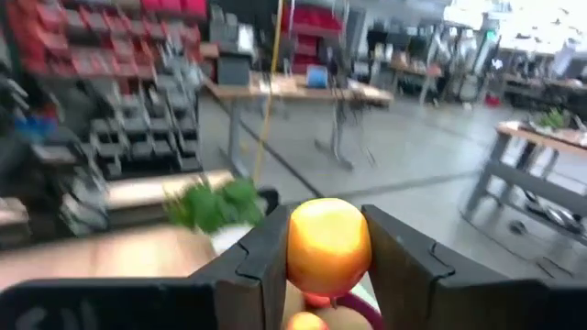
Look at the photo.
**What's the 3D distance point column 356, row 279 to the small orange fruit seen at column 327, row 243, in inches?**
Roughly 0.6 in

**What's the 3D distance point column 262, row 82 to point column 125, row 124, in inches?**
Roughly 42.8 in

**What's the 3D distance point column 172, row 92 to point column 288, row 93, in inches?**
Roughly 33.0 in

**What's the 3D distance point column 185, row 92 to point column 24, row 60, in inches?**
Roughly 39.3 in

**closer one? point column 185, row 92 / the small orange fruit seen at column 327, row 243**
The small orange fruit seen at column 327, row 243

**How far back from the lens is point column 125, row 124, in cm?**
Roughly 198.6 cm

